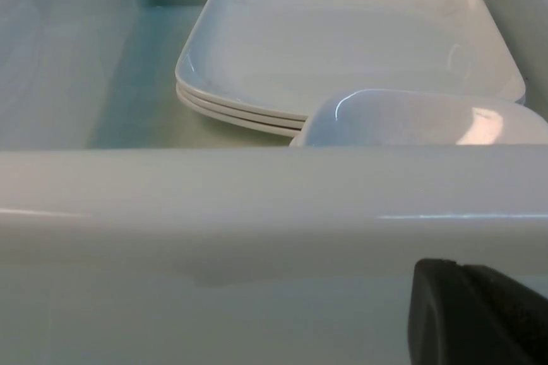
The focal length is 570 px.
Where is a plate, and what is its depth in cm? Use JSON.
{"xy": [297, 40], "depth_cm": 46.3}
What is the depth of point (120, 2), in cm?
49.8
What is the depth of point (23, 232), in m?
0.127
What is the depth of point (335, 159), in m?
0.135
